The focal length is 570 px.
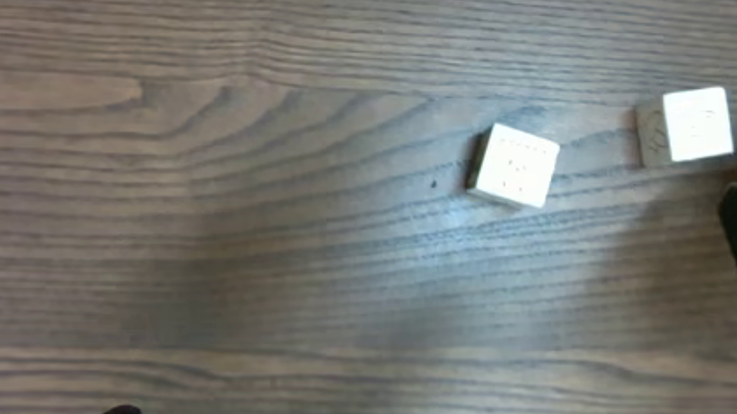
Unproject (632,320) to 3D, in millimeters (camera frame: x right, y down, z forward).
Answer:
(132, 56, 268)

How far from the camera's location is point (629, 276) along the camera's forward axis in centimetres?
26.9

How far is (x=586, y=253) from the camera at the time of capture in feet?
0.89

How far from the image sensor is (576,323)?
0.27 m

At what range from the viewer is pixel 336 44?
0.906ft

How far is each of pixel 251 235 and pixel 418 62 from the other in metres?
0.11

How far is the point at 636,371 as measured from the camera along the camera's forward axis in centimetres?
26.7

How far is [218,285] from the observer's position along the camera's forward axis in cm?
27.1

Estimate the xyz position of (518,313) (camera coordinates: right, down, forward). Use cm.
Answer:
(7.3, 5.2, 26.9)

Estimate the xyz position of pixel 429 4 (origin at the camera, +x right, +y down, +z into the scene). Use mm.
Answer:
(30, -97, 277)

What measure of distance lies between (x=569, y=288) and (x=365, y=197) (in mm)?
109

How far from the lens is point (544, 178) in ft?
0.79

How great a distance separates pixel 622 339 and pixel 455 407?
90 mm

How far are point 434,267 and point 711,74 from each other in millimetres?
172

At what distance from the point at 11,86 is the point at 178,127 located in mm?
73

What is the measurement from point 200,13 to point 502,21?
14.1 centimetres

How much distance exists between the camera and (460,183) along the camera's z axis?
27.2cm

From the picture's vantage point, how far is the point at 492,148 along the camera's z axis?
0.24m
